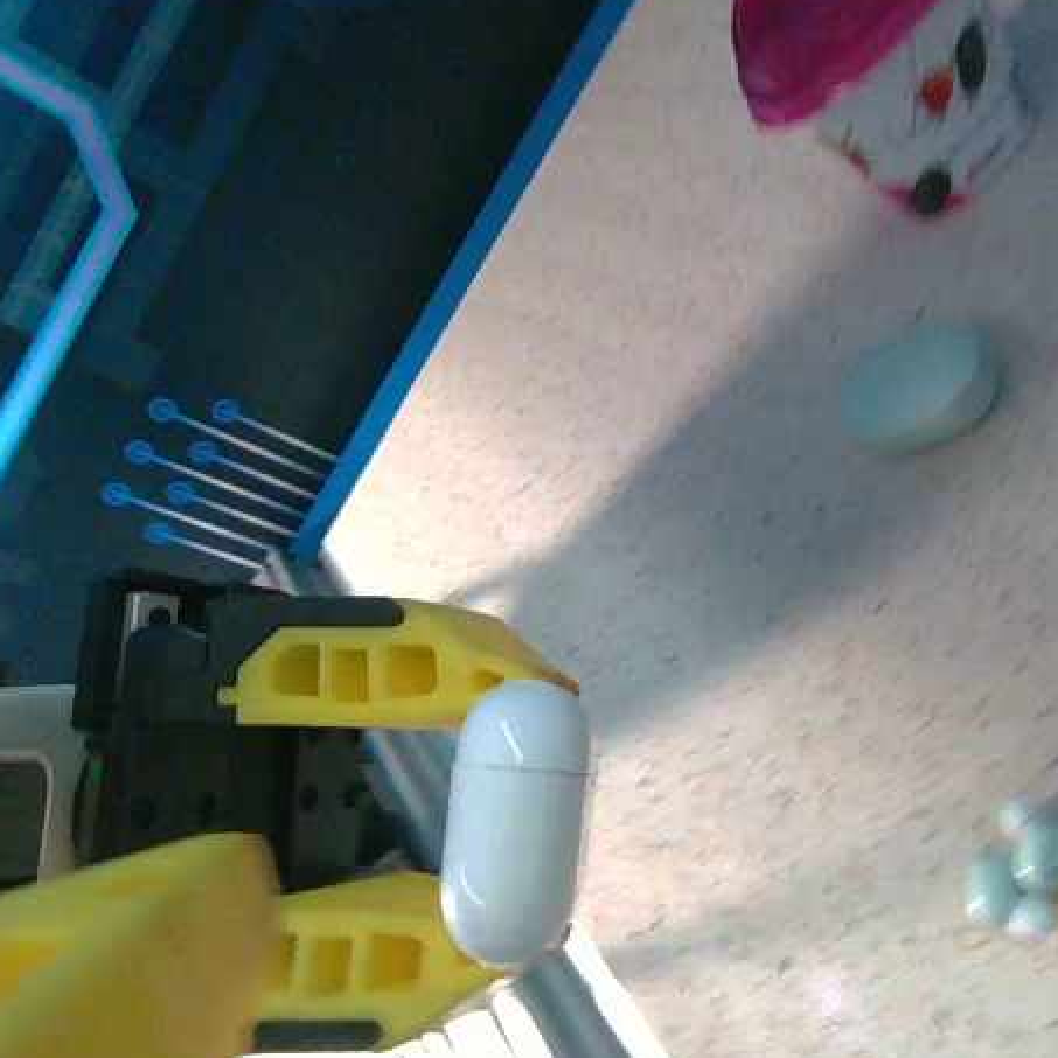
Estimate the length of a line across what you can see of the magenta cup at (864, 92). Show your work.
True size ≈ 10.7 cm
Opposite edges: (746, 92), (1017, 92)
Size in the image = 1017 − 746 = 271 px
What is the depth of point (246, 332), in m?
0.68
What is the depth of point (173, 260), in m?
0.64
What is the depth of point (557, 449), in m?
0.53
